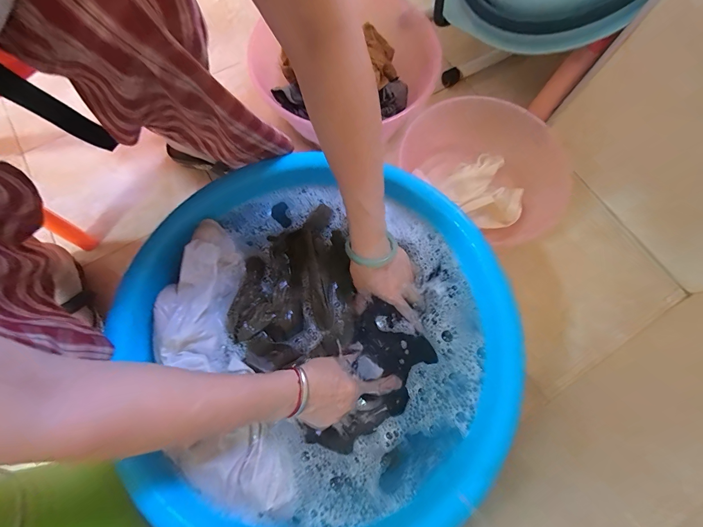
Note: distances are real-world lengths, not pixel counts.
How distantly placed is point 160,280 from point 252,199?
167 mm

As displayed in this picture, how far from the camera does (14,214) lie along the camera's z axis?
0.293 m

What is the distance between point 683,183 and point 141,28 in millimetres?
893

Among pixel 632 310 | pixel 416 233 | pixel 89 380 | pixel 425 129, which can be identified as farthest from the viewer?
pixel 425 129

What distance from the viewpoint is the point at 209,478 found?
36.5cm

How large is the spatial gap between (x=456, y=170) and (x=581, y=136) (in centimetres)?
44.4

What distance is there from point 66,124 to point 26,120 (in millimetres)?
332

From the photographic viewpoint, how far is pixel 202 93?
28.8 centimetres

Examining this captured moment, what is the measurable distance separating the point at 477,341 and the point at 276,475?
295 millimetres

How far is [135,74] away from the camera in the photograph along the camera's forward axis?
0.800 feet

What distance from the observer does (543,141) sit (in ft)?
1.882

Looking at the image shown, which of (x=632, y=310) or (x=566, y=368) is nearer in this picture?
(x=566, y=368)

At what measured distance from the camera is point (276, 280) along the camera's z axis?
0.444 meters

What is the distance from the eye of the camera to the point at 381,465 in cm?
38.3

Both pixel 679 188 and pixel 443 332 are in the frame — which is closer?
pixel 443 332

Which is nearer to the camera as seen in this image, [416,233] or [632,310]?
[416,233]

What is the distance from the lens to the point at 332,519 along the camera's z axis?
0.364 meters

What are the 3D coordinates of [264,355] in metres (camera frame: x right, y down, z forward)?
(-0.110, 0.116, 0.408)

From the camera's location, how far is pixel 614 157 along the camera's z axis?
0.759 m

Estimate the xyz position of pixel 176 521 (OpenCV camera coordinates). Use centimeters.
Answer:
(-17.9, 26.5, 33.1)

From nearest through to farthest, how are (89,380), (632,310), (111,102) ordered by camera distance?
(89,380)
(111,102)
(632,310)

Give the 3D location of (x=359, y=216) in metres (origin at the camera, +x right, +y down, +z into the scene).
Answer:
(0.009, -0.054, 0.375)

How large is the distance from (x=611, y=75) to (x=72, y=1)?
91.9 centimetres
